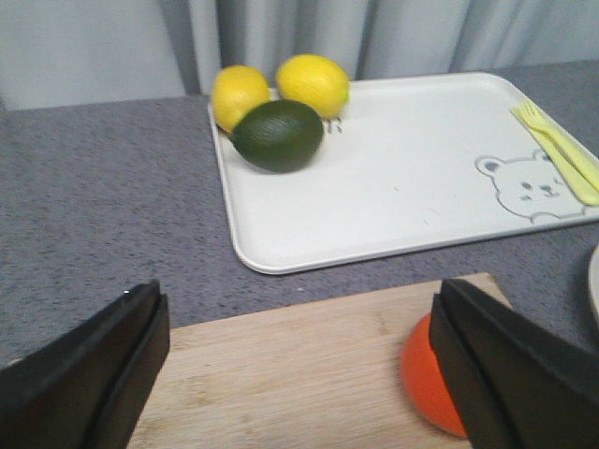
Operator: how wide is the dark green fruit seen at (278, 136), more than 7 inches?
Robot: no
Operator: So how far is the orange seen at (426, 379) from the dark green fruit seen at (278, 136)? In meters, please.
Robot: 0.237 meters
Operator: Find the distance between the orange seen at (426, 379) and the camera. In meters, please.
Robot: 0.251 meters
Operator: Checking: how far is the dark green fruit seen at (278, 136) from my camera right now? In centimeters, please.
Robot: 40.7 centimeters
